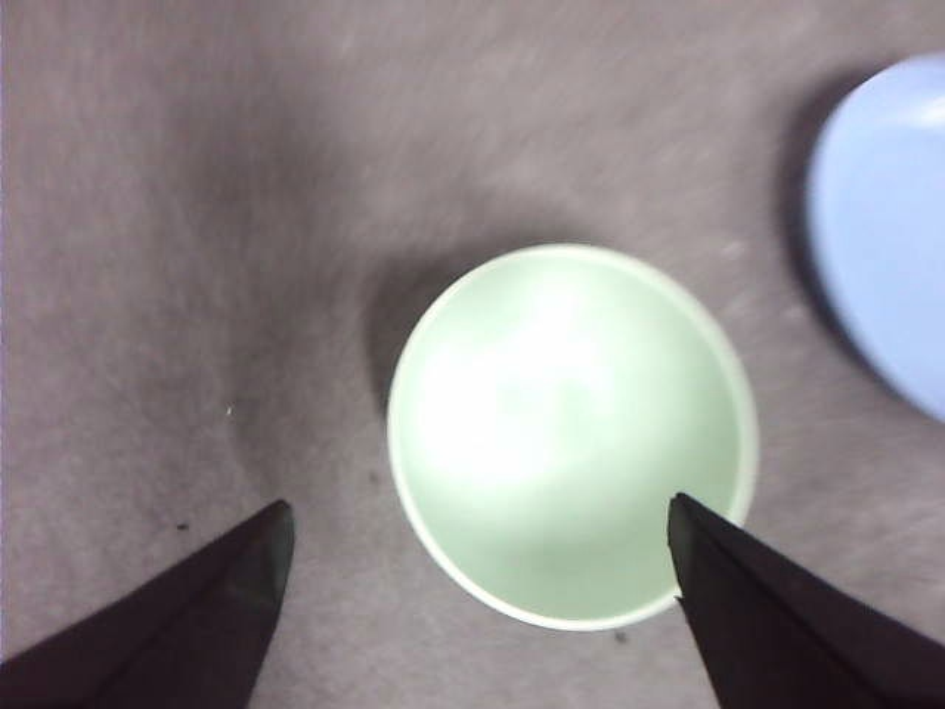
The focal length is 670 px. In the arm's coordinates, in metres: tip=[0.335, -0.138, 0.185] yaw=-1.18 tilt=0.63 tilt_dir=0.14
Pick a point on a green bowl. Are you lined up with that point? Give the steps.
Green bowl: at (569, 392)
Going straight down, the gripper lands at: (430, 520)
Error right in the image: about 0.065 m
Error up in the image: about 0.054 m
Image right, in the arm's axes = (cos(yaw), sin(yaw)) = (cos(-1.18), sin(-1.18)) = (0.381, -0.925)
Image up, in the arm's axes = (-sin(yaw), cos(yaw)) = (0.925, 0.381)
Move = error right * image right + error up * image up = 0.065 * (0.381, -0.925) + 0.054 * (0.925, 0.381) = (0.075, -0.040) m
Target = tip + move = (0.335, -0.138) + (0.075, -0.040) = (0.410, -0.178) m
Distance to move = sqrt(0.075^2 + (-0.040)^2) = 0.085 m
Lined up (within 0.02 m)? 0.085 >= 0.02, so no
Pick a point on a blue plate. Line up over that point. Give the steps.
Blue plate: at (877, 170)
Going straight down, the gripper lands at: (430, 520)
Error right in the image: about 0.235 m
Error up in the image: about 0.177 m
Image right, in the arm's axes = (cos(yaw), sin(yaw)) = (cos(-1.18), sin(-1.18)) = (0.381, -0.925)
Image up, in the arm's axes = (-sin(yaw), cos(yaw)) = (0.925, 0.381)
Move = error right * image right + error up * image up = 0.235 * (0.381, -0.925) + 0.177 * (0.925, 0.381) = (0.253, -0.150) m
Target = tip + move = (0.335, -0.138) + (0.253, -0.150) = (0.588, -0.288) m
Distance to move = sqrt(0.253^2 + (-0.150)^2) = 0.294 m
Lined up before the move (within 0.02 m)? 0.294 >= 0.02, so no
